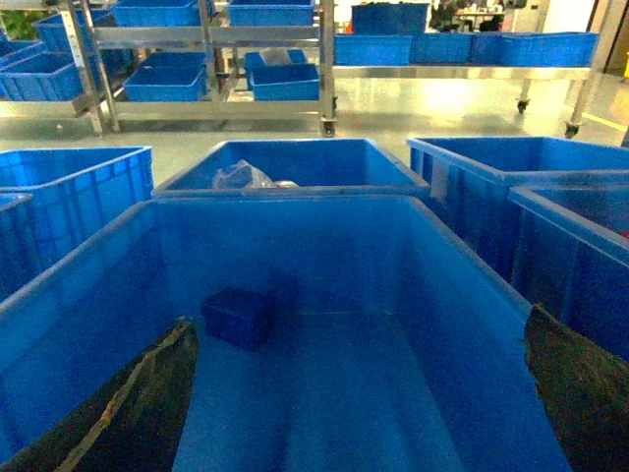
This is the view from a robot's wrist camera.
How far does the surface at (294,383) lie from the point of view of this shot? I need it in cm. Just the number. 40.2
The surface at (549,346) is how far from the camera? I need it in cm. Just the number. 9.0
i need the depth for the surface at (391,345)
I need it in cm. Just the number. 44.8
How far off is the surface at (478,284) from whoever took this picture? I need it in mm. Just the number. 275
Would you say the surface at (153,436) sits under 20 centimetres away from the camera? Yes
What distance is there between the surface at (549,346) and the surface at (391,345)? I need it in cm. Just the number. 37.1
